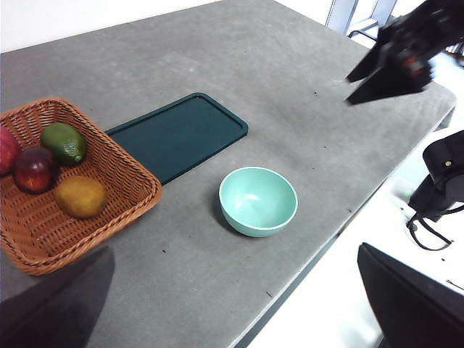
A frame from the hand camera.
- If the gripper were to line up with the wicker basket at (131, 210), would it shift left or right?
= left
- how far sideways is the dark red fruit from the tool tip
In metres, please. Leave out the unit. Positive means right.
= -0.281
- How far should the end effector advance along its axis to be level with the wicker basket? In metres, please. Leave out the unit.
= 0.285
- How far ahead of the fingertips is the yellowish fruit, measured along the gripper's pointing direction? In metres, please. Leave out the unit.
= 0.301
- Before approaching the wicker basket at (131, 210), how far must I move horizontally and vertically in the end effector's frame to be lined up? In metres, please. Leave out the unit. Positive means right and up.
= [-0.140, -0.126]
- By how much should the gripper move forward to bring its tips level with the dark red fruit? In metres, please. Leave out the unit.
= 0.328
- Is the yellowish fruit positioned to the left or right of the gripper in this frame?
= left
